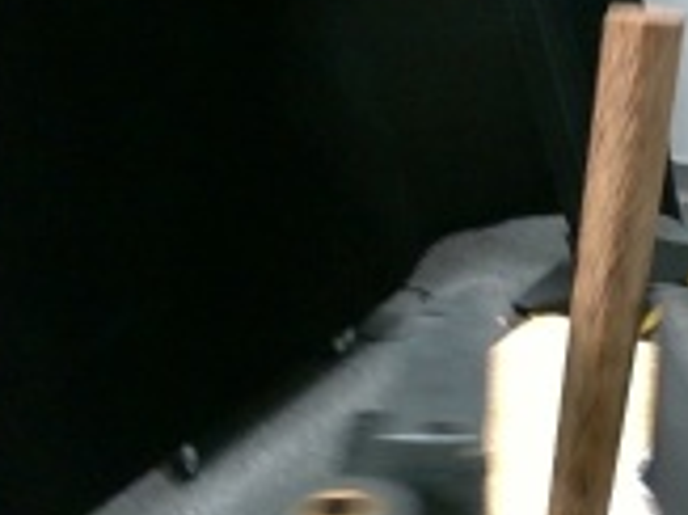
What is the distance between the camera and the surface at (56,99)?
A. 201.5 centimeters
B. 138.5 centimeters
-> B. 138.5 centimeters
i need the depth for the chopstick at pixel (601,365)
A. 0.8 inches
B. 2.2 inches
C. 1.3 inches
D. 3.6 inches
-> D. 3.6 inches
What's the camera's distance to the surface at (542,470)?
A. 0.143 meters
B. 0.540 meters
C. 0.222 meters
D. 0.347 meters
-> B. 0.540 meters
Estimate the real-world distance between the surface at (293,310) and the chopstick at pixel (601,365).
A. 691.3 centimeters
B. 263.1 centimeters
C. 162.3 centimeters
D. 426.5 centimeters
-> C. 162.3 centimeters
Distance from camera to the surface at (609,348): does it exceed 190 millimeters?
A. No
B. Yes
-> A. No
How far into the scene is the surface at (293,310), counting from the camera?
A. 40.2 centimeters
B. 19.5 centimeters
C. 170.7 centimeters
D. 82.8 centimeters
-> C. 170.7 centimeters
